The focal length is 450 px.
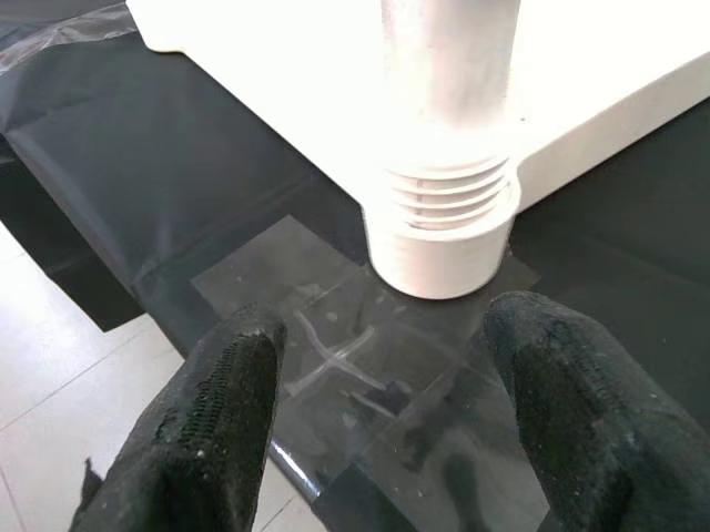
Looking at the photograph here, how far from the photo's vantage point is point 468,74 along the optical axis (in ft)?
0.41

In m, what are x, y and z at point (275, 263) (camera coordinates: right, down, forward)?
(-0.047, -0.006, 0.241)

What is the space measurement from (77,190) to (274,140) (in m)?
0.14

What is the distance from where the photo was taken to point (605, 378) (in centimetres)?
6.5

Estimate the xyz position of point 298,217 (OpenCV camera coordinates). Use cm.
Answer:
(-3.7, -3.2, 25.9)

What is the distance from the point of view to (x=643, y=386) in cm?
6.3

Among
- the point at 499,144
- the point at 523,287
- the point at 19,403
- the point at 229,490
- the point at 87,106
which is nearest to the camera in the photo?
the point at 229,490

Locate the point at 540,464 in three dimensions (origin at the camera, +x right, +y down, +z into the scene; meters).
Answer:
(0.031, 0.033, 0.077)

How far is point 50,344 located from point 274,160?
0.85 metres

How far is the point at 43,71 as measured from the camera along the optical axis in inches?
15.29

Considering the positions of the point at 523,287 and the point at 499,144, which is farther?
the point at 523,287

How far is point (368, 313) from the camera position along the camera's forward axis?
21.5 cm

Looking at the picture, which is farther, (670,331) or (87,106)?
(87,106)

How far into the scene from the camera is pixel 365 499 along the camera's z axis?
0.556 ft

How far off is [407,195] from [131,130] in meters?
0.27

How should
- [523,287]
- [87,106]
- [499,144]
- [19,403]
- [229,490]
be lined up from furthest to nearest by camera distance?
1. [19,403]
2. [87,106]
3. [523,287]
4. [499,144]
5. [229,490]

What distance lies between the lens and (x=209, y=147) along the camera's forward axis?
1.000ft

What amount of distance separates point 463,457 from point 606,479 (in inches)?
4.72

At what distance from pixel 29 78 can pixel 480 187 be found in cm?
43.0

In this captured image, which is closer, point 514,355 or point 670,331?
point 514,355

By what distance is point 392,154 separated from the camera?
0.485ft

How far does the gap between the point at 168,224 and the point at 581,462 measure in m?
0.26

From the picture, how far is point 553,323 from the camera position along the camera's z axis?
7.7cm
